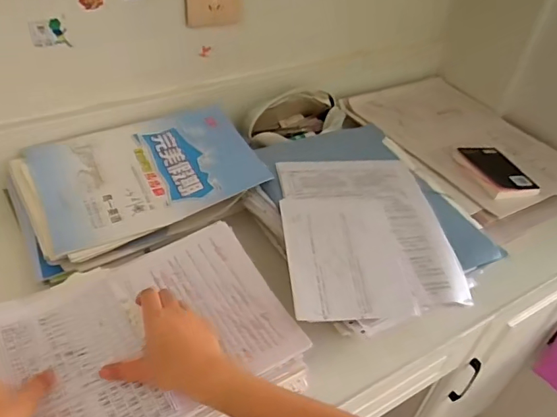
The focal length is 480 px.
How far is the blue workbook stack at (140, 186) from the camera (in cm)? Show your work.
Edge pixels: (21, 225), (238, 132)
Actual size ~ 33.4 cm
Size in pixels = sqrt((238 - 21)**2 + (225 - 132)**2) = 236 px
Distance from the camera = focal length * actual size / size in pixels = 480 * 33.4 / 236 = 67.9 cm
